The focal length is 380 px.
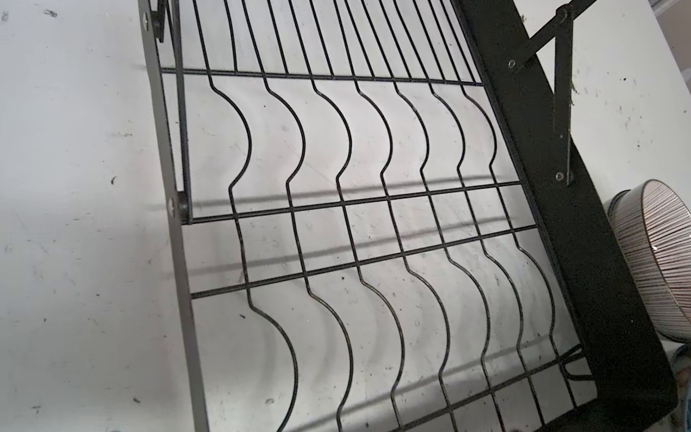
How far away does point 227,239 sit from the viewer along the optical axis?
0.728 feet

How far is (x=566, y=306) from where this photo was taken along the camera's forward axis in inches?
11.91

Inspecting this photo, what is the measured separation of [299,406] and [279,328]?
0.041 metres

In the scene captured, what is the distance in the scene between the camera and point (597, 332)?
0.955 ft

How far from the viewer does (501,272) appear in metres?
0.312

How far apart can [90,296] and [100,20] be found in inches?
6.57

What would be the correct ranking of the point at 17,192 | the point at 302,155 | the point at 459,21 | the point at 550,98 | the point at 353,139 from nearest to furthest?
1. the point at 17,192
2. the point at 302,155
3. the point at 353,139
4. the point at 550,98
5. the point at 459,21

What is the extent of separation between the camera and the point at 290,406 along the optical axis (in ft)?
0.676

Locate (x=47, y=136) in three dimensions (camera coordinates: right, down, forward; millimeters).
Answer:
(-166, -41, 200)

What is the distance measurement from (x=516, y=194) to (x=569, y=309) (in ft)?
0.306

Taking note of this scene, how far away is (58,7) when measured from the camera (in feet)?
0.746

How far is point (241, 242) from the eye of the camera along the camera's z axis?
222 millimetres

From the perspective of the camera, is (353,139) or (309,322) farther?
(353,139)

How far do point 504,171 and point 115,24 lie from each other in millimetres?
314

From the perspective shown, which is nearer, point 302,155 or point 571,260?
point 302,155

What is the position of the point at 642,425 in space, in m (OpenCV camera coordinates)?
(0.183, 0.123, 0.251)

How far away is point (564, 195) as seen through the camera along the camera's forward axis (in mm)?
304

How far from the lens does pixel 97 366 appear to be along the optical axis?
17.6 centimetres

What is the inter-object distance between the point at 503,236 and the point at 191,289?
0.801 feet

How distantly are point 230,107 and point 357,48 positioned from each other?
0.121 m

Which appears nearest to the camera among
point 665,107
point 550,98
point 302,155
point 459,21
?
point 302,155

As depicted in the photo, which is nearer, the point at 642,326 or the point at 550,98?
the point at 642,326

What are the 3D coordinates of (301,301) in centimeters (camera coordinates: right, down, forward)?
(-2.8, 4.8, 22.5)
